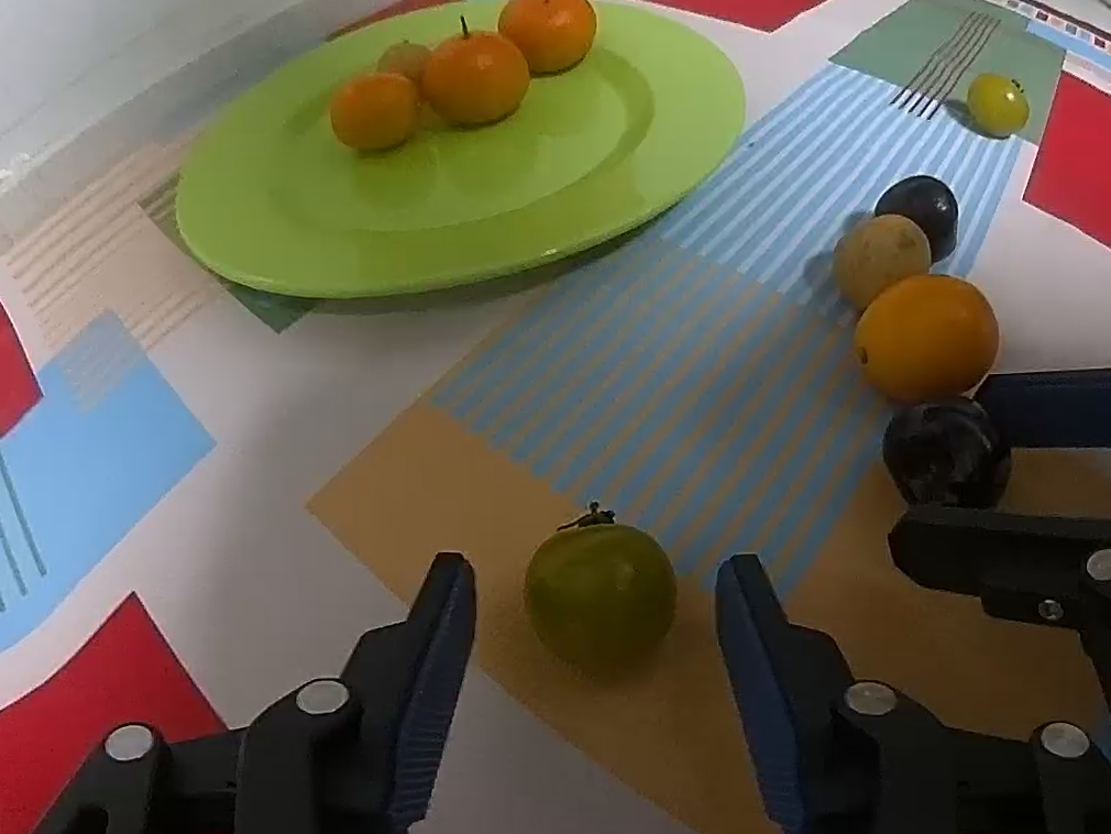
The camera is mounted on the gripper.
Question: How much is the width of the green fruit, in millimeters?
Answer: 28 millimetres.

